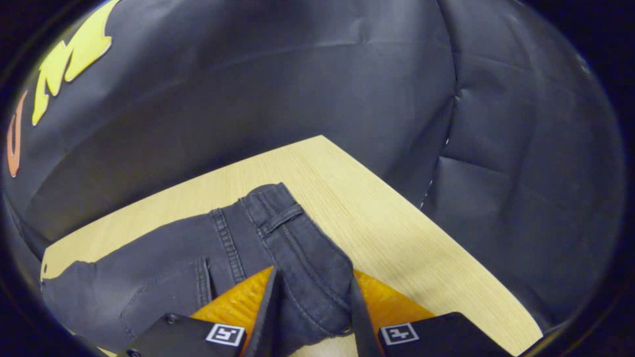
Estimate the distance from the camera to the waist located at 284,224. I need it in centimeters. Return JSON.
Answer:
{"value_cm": 17.6}
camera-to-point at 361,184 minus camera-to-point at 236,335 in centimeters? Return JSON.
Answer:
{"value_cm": 16.1}
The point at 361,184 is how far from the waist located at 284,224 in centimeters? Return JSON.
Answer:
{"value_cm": 9.3}
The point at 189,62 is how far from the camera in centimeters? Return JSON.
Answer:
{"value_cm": 23.5}
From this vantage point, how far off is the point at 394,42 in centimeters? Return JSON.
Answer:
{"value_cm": 30.3}
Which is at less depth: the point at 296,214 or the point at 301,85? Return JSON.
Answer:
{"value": "point at 296,214"}
